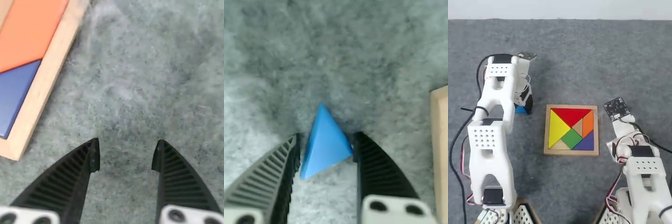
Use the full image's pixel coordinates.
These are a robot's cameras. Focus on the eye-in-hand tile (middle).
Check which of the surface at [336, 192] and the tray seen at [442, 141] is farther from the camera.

The surface at [336, 192] sits farther back.

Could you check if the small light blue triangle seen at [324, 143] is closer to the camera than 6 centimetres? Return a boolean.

False

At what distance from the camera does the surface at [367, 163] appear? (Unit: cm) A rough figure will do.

It's 10 centimetres away.

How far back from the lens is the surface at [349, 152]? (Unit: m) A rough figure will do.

Somewhere near 0.12 metres.

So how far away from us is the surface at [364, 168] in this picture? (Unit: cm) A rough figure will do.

10 centimetres, roughly.

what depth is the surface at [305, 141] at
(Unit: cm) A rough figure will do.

Close to 12 centimetres.

